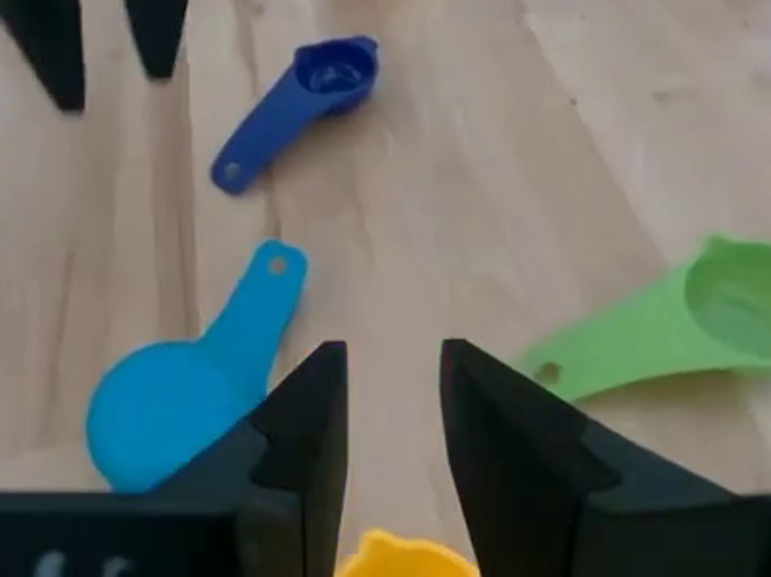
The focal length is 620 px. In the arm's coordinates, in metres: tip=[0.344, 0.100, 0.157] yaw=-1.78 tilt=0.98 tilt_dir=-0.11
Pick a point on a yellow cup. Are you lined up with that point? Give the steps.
Yellow cup: pixel (397, 570)
Spot straight below the gripper: (413, 529)
Gap right in the image ≈ -0.007 m
Gap up in the image ≈ -0.013 m
Image right, in the arm's axes = (cos(yaw), sin(yaw)) = (cos(-1.78), sin(-1.78)) = (-0.208, -0.978)
Image up, in the arm's axes = (-sin(yaw), cos(yaw)) = (0.978, -0.208)
Move = gap right × image right + gap up × image up = -0.007 × (-0.208, -0.978) + (-0.013) × (0.978, -0.208) = (-0.011, 0.010) m
Goal = tip + move = (0.344, 0.100) + (-0.011, 0.010) = (0.333, 0.110) m
Length of the move = √((-0.011)² + 0.010²) = 0.015 m
Lined up (within 0.02 m)? 0.015 < 0.02, so yes
